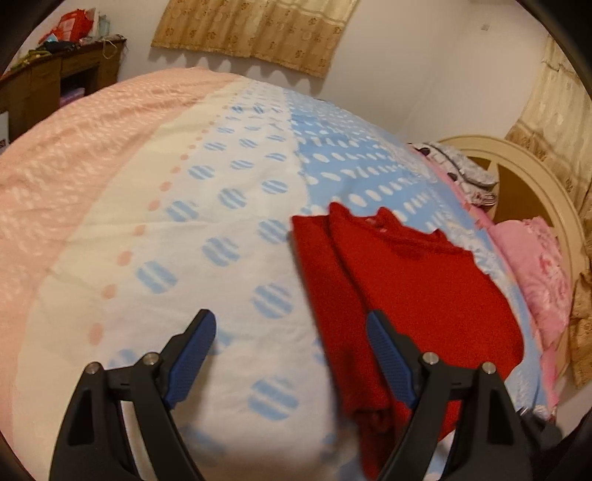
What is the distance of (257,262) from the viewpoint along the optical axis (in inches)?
7.02

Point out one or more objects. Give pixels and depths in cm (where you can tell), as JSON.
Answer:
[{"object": "bed", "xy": [229, 207], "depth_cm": 20.8}, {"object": "dark wooden dresser", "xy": [55, 85]}, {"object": "small red sweater", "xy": [414, 296], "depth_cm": 19.3}, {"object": "cream headboard", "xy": [533, 173]}]

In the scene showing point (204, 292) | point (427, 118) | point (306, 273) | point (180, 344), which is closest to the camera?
point (180, 344)

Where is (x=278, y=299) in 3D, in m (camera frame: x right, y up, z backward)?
(-0.008, -0.036, -0.163)

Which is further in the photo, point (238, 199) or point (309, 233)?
point (238, 199)

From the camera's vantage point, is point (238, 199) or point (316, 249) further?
point (238, 199)

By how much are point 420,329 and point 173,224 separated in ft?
0.759

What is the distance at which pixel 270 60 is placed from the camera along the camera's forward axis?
1.276 m

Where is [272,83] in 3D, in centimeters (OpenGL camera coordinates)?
(-13.6, 137.6, -147.2)

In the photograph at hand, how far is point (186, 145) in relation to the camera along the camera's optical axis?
0.251 metres

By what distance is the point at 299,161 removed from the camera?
0.318 metres

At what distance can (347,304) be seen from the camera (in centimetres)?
15.0

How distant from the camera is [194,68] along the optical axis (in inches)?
28.61

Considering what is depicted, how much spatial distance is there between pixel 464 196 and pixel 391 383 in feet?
3.917

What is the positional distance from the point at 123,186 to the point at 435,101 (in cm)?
225.3

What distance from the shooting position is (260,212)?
8.60 inches

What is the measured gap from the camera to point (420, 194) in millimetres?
469

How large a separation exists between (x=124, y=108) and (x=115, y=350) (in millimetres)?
381
